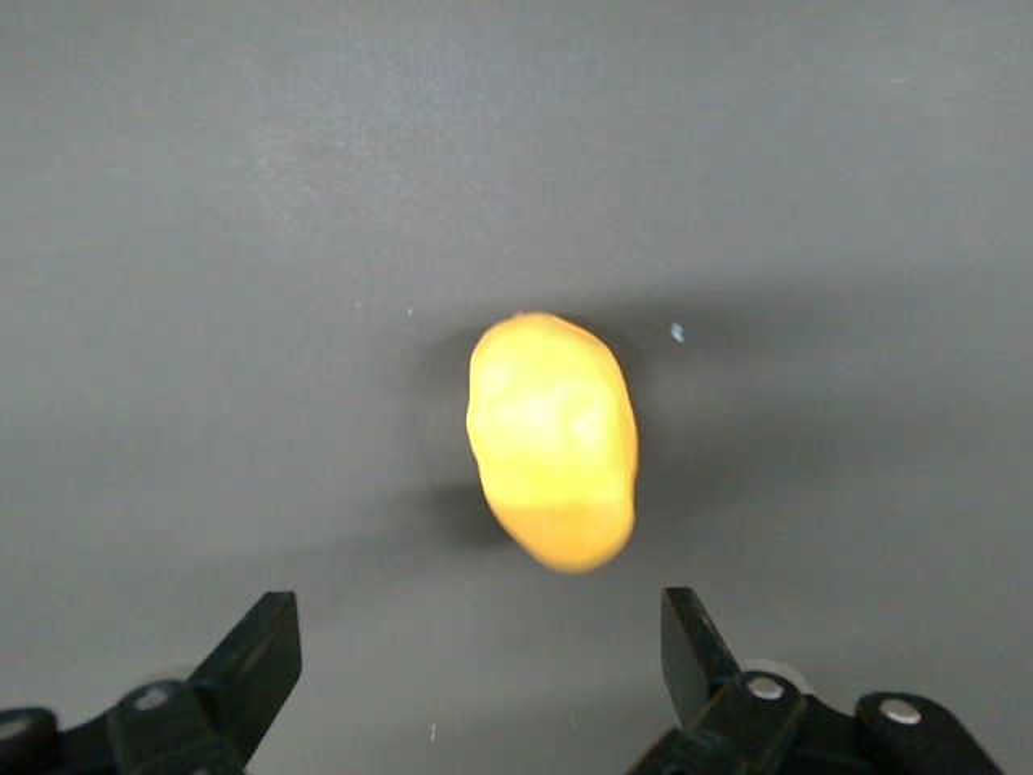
how wide the potato is? -> 59 millimetres
Where along the depth axis is the potato, counting from the camera? -> 202 millimetres
Compute the real length of the potato. -> 89 millimetres
